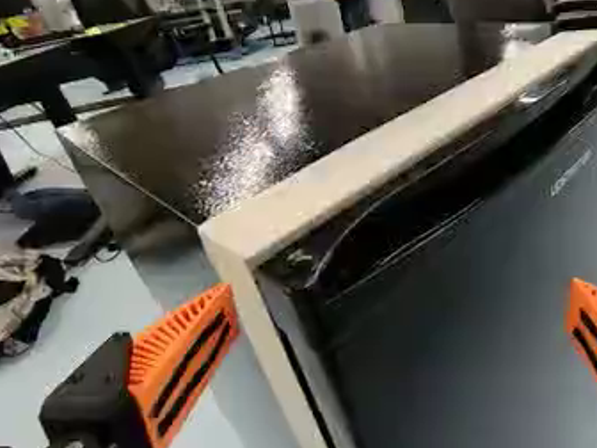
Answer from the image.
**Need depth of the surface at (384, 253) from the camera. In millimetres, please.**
approximately 194 millimetres

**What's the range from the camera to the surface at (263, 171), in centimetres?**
approximately 26.4 centimetres

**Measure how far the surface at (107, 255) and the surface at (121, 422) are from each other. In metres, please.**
approximately 1.990 metres

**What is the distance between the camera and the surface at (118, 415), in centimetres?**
approximately 12.8 centimetres

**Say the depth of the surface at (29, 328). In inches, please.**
approximately 65.0 inches

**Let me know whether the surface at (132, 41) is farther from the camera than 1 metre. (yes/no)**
yes

